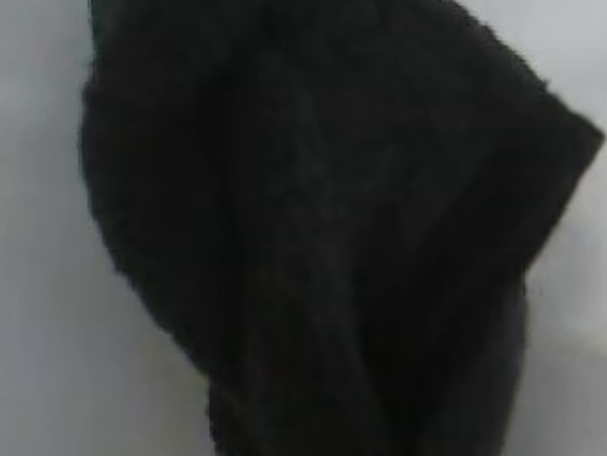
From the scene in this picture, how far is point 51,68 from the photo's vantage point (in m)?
0.128

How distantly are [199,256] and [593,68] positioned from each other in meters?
0.056

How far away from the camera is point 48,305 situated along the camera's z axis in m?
0.127

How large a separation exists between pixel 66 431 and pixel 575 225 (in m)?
0.072

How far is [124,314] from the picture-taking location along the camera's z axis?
0.126 metres

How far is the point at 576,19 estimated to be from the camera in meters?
0.119

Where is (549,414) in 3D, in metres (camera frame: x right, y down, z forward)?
(0.032, 0.024, 0.119)

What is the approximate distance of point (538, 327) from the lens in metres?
0.119

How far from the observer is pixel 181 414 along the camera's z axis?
0.125 metres

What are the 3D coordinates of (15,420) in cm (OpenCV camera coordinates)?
(-3.8, 2.6, 12.7)

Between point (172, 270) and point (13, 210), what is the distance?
36 millimetres

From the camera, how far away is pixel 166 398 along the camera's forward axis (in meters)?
0.125

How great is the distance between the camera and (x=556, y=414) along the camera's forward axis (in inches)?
4.67

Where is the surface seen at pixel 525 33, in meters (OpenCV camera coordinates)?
(0.029, -0.025, 0.120)

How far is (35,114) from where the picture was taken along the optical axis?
12.7 cm
